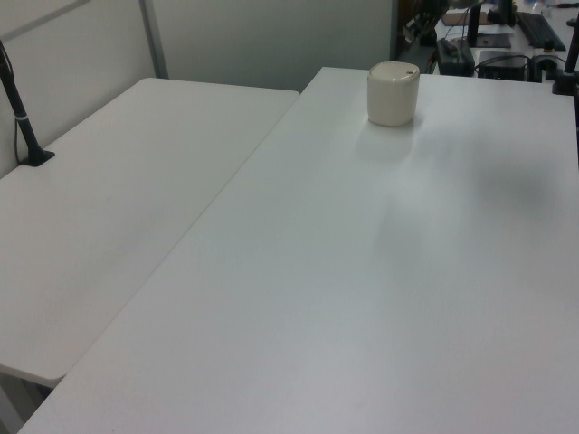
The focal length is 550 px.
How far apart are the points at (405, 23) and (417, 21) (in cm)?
2.7
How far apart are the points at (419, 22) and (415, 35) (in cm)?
5.4
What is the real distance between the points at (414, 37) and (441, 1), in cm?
12.2
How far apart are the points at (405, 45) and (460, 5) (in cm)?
28.8
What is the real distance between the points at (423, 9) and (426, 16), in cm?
2.9
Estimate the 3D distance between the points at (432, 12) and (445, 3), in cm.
3.3
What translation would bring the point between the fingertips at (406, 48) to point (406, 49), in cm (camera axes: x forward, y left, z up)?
-1.4, 0.3, -0.7
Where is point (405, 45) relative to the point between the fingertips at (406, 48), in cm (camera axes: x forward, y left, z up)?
-1.7, 0.6, 0.1
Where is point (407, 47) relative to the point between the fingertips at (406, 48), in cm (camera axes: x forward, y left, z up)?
-1.9, 0.2, -0.4
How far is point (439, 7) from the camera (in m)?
1.23
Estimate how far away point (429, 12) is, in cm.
124.2
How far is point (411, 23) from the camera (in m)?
1.27
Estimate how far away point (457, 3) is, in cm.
107.3
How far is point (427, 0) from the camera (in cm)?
122.7
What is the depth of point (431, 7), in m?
1.23
